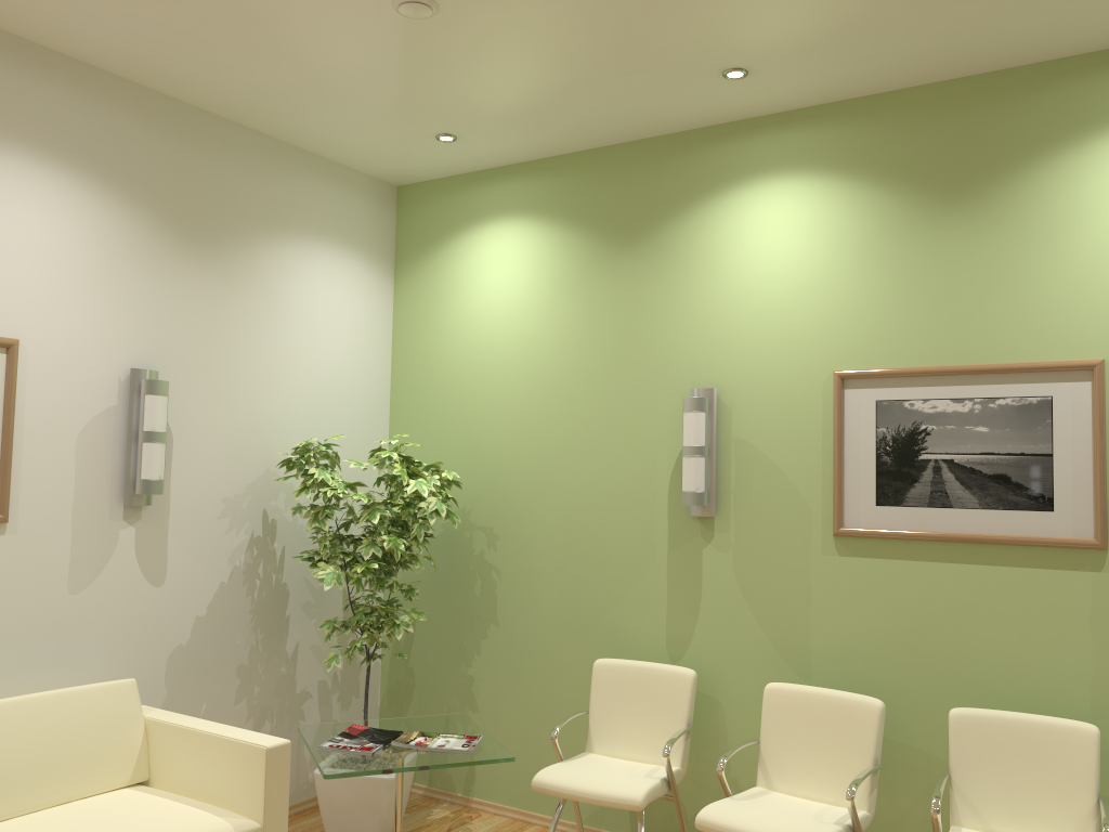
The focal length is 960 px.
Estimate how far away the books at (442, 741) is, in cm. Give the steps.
Edge pixels: (395, 738), (478, 744)
Actual size ≈ 33.8 cm
Size in the image = √((478 − 395)² + (744 − 738)²) = 83 px
Depth = focal length × actual size / size in the image = 960 × 33.8 / 83 = 390.9 cm
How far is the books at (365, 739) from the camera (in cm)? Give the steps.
Edge pixels: (320, 745), (401, 732)
Actual size ≈ 33.3 cm
Size in the image = √((401 − 320)² + (745 − 732)²) = 82 px
Depth = focal length × actual size / size in the image = 960 × 33.3 / 82 = 389.9 cm
